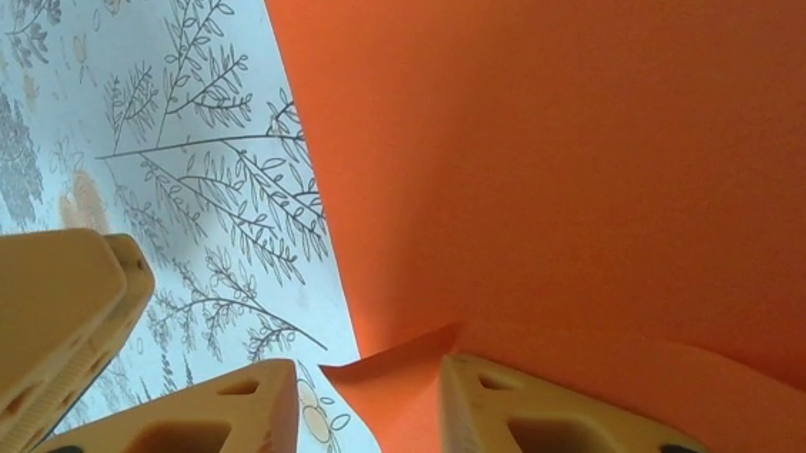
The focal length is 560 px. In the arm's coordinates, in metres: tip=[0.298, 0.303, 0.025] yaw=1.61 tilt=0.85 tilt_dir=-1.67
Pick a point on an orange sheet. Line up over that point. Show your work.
Orange sheet: pixel (551, 46)
Spot straight below the gripper: (396, 369)
Error right in the image ≈ 0.020 m
Error up in the image ≈ 0.056 m
Image right, in the arm's axes = (cos(yaw), sin(yaw)) = (cos(1.61), sin(1.61)) = (-0.039, 0.999)
Image up, in the arm's axes = (-sin(yaw), cos(yaw)) = (-0.999, -0.039)
Move = error right · image right + error up · image up = 0.020 · (-0.039, 0.999) + 0.056 · (-0.999, -0.039) = (-0.057, 0.018) m
New position = tip + move = (0.298, 0.303) + (-0.057, 0.018) = (0.241, 0.321) m
Length of the move = √((-0.057)² + 0.018²) = 0.060 m
Lined up already (within 0.02 m)? 0.060 ≥ 0.02, so no
